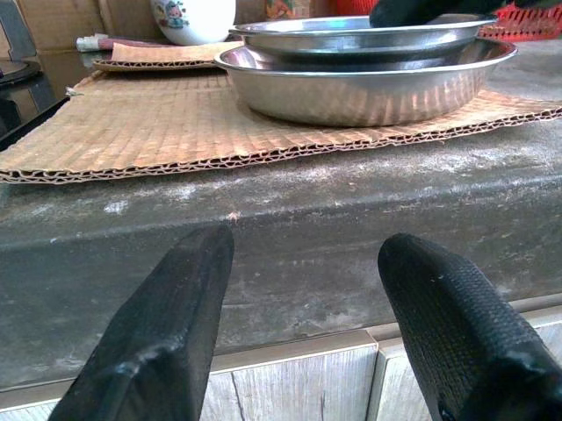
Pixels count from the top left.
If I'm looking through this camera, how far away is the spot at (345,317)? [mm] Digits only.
166
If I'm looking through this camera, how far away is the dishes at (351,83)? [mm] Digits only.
156
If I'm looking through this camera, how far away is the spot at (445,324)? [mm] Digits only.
66
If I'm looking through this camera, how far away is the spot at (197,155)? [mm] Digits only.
148
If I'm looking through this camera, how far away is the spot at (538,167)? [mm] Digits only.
149
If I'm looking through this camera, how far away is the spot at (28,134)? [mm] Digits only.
183
